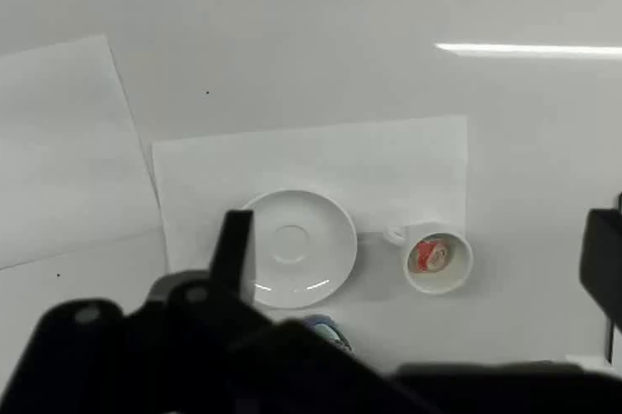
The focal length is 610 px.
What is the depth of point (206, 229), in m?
0.559
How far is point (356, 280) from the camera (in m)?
0.589
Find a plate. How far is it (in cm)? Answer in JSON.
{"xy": [304, 228], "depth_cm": 56.4}
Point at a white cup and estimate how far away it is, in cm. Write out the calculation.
Location: (434, 246)
Endpoints: (419, 224), (452, 289)
Size in the image = √((452 − 419)² + (289 − 224)²) = 73 px
Physical size ≈ 6.8 cm
Depth = focal length × physical size ÷ size in the image = 610 × 6.8 ÷ 73 = 56.8 cm
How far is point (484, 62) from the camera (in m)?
0.534
